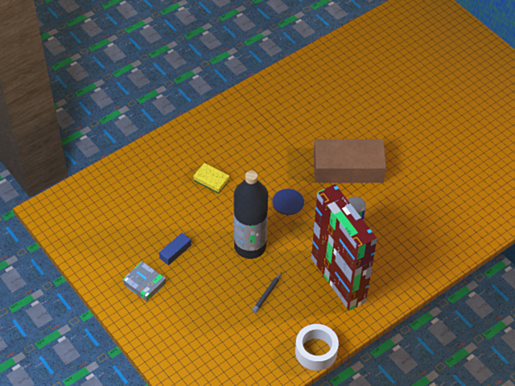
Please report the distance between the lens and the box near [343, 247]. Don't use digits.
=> two hundred eighty-two centimetres
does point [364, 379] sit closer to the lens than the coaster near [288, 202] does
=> no
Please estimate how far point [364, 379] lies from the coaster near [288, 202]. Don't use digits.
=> ninety-seven centimetres
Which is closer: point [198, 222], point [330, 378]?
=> point [198, 222]
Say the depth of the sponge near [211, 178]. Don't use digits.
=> three hundred nineteen centimetres
